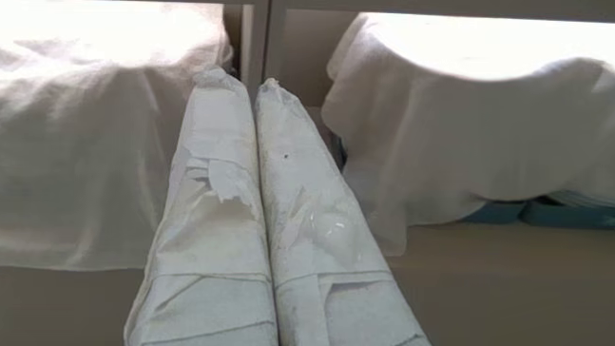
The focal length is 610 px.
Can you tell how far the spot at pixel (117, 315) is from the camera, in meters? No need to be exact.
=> 0.93 m
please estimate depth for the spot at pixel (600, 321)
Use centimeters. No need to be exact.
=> 101 cm
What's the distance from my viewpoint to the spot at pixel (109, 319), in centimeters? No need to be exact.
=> 93 cm
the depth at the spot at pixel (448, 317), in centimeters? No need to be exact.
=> 98 cm
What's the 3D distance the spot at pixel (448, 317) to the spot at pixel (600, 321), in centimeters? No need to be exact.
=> 22 cm
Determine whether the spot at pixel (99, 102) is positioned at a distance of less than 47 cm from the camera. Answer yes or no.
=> No
